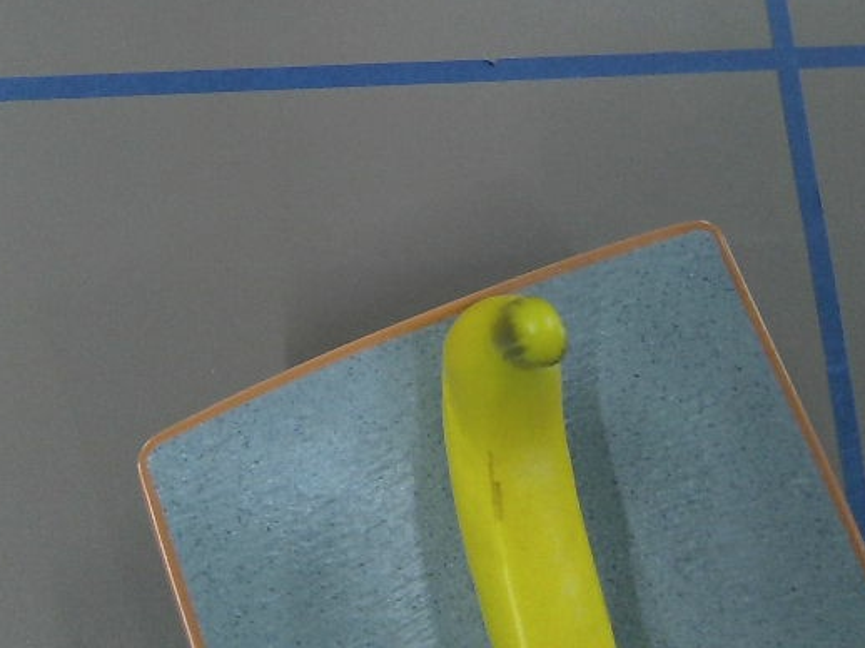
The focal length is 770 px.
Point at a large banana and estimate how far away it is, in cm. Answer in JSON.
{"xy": [505, 346], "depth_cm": 19.9}
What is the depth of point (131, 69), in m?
0.324
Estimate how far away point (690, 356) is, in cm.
26.7
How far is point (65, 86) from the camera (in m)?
0.321
